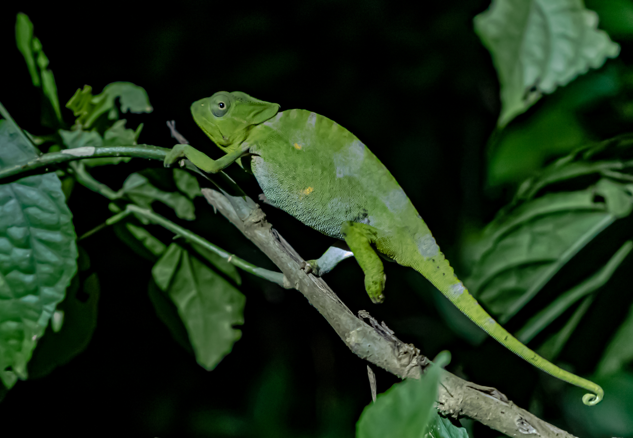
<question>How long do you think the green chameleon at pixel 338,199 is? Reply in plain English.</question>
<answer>It comes to about 17.4 cm.</answer>
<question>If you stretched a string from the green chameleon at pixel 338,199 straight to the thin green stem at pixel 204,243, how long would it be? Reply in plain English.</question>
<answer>Looks like 5.5 cm.</answer>
